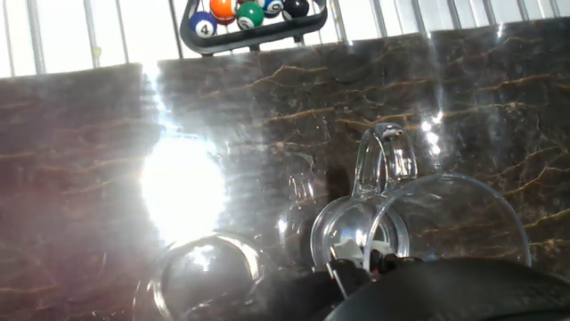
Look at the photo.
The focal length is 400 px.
The point at (390, 15) or the point at (171, 96), farther from camera? Answer: point at (390, 15)
So which is further, the point at (405, 60) or the point at (73, 80)? Answer: point at (405, 60)
Kindly provide the distance between the point at (390, 15) and the point at (171, 96). I need it in centimeters. Number only. Answer: 24.1
Measure the point at (271, 238) to the point at (208, 82), straight line. I need it in centimeters. Number only. Answer: 15.2
Estimate depth: the point at (479, 138). I need it in centimeters. Number only. Answer: 42.3
